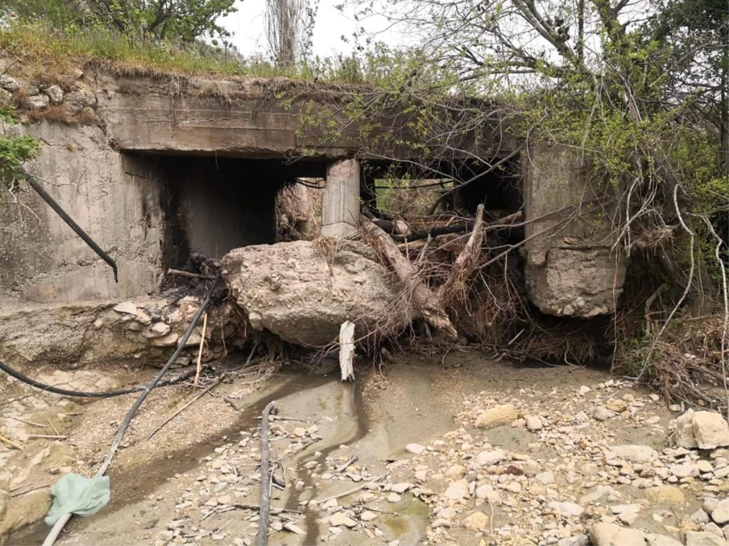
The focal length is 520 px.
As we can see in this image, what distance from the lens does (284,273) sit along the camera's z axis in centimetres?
532

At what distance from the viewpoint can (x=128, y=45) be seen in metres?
5.56

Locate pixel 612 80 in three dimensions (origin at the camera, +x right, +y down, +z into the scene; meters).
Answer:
(2.15, -1.67, 4.54)

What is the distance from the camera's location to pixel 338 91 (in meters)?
5.61

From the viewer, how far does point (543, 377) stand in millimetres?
5086

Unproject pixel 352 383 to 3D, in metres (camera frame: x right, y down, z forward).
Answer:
(-0.13, 1.13, 5.36)

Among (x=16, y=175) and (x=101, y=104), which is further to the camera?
(x=101, y=104)

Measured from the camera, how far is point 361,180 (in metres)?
6.34

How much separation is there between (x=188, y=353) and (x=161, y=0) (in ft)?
25.5

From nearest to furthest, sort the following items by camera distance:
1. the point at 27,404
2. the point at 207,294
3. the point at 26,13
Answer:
1. the point at 27,404
2. the point at 207,294
3. the point at 26,13

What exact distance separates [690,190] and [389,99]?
2918 mm

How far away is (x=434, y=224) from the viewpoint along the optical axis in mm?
6098

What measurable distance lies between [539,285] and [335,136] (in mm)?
2611

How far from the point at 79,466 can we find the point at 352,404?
231 cm

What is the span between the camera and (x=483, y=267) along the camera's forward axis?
561 centimetres

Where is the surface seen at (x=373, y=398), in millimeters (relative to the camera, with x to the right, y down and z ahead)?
(91, 1213, 5059)

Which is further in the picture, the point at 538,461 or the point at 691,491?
the point at 538,461

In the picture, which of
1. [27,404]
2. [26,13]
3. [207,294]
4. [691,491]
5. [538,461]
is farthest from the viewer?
[26,13]

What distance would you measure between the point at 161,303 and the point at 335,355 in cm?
197

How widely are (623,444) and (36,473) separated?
4.35m

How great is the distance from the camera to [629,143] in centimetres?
432

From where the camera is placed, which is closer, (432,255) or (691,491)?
(691,491)

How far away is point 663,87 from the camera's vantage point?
15.8 ft
